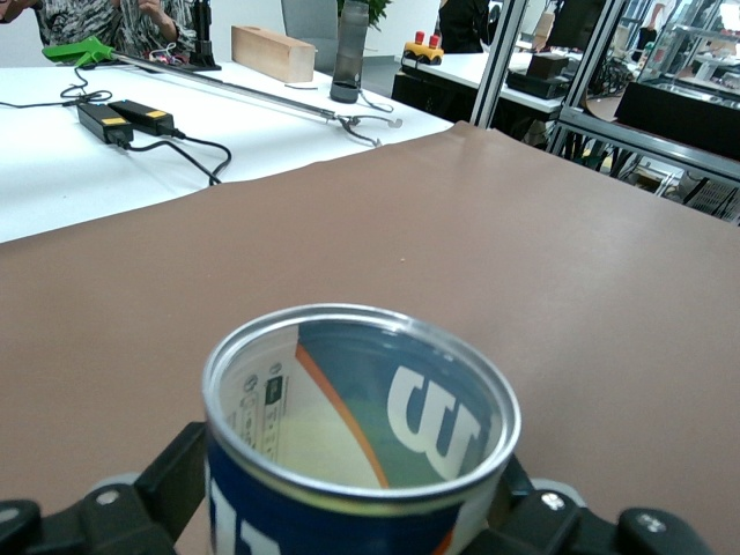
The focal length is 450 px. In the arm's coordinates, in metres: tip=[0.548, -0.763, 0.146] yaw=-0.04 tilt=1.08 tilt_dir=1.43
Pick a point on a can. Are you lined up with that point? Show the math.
Can: at (361, 439)
Going straight down, the gripper lands at: (345, 451)
Error right in the image ≈ 0.004 m
Error up in the image ≈ 0.000 m
Image right, in the arm's axes = (cos(yaw), sin(yaw)) = (cos(-0.04), sin(-0.04)) = (0.999, -0.040)
Image up, in the arm's axes = (-sin(yaw), cos(yaw)) = (0.040, 0.999)
Move = error right × image right + error up × image up = 0.004 × (0.999, -0.040) + 0.000 × (0.040, 0.999) = (0.004, 0.000) m
Target = tip + move = (0.548, -0.763) + (0.004, 0.000) = (0.552, -0.763) m
Distance to move = √(0.004² + 0.000²) = 0.004 m
Lined up (within 0.02 m)? 0.004 < 0.02, so yes
